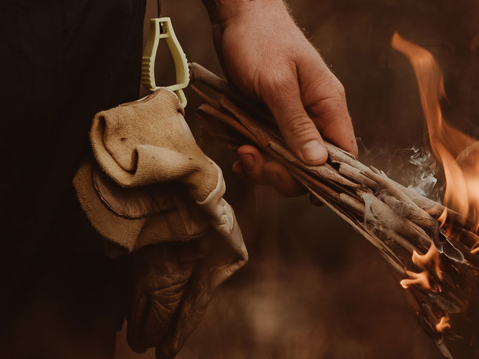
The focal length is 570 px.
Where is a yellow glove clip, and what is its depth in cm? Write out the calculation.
Position in the image: (176, 54)
Edges: (155, 18), (181, 106)
Apparent size = √((181 − 155)² + (106 − 18)²) = 92 px
Real size ≈ 7.0 cm
Distance = focal length × real size / apparent size = 570 × 7.0 / 92 = 43.4 cm
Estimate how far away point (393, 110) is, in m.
0.583
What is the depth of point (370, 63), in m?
0.580
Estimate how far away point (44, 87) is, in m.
0.345
